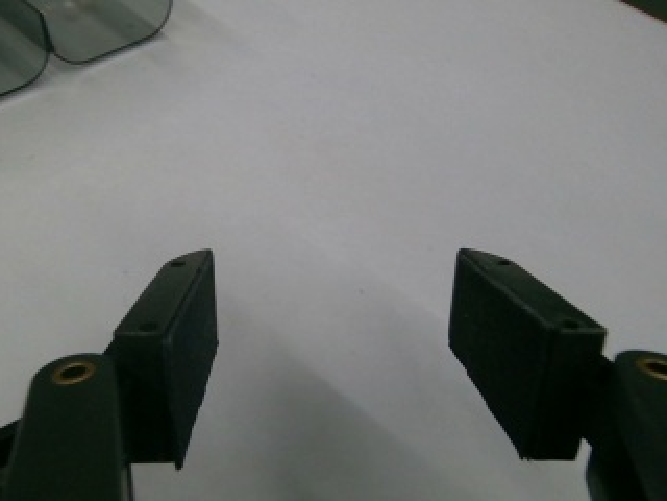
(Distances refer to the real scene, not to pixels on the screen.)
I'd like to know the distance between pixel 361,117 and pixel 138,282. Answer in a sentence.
The vector from pixel 361,117 to pixel 138,282 has a length of 12.6 cm.

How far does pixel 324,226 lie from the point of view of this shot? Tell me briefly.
The camera's distance to pixel 324,226 comes out to 16.8 cm.

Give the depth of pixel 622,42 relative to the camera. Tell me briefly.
The z-distance from the camera to pixel 622,42 is 32.5 cm.

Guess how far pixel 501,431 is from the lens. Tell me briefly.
In camera coordinates, pixel 501,431 has a depth of 14.2 cm.

